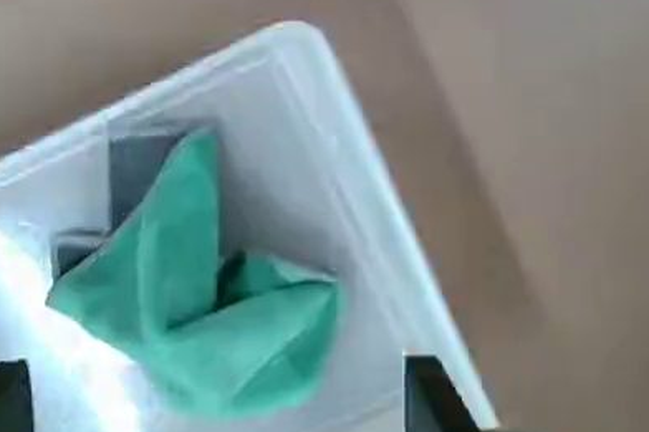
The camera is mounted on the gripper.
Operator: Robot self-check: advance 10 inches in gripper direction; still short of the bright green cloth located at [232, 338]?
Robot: Nope
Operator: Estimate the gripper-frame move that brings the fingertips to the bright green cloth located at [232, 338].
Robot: Left by 0.2 inches, down by 2.2 inches, forward by 5.5 inches
